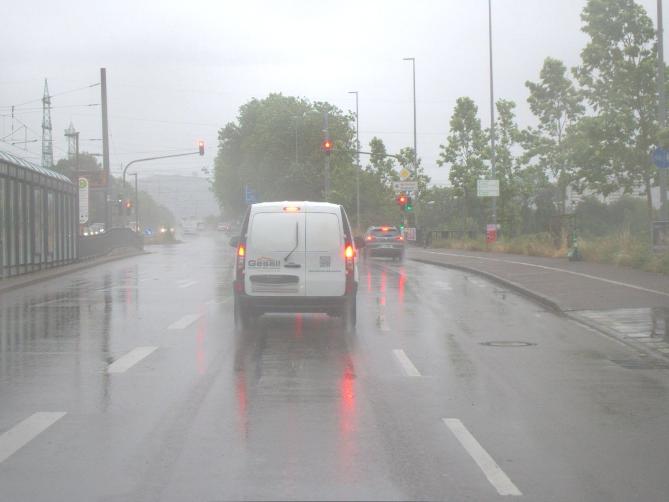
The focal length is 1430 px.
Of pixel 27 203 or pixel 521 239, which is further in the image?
pixel 521 239

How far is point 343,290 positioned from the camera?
19.3 metres

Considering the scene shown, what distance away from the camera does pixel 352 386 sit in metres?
19.3

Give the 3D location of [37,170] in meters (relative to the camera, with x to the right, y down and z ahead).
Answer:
(-7.81, -2.09, 37.52)

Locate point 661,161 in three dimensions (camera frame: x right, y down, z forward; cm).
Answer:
(845, -229, 3709)

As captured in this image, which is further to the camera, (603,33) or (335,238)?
(603,33)

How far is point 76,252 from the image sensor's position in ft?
151

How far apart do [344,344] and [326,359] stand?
0.32 meters

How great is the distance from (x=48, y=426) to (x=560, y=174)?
4781cm

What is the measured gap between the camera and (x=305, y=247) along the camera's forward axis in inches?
760

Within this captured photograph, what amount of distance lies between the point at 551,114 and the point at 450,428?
47.4 metres

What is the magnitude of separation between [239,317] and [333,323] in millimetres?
1384

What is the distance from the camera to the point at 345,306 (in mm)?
19288

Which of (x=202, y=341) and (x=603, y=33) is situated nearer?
(x=202, y=341)

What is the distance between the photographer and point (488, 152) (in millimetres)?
69769

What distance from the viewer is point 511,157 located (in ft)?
230

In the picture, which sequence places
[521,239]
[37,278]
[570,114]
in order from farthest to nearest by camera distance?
[521,239] → [570,114] → [37,278]

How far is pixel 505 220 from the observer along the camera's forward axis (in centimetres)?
6574

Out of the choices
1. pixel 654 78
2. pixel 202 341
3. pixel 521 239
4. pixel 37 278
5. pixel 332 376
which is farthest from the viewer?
pixel 521 239

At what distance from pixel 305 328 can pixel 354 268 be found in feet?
3.42

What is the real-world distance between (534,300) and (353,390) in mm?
10134

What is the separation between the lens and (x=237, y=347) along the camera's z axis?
1929cm

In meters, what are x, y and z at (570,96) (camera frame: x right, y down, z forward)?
(9.32, -6.08, 56.70)
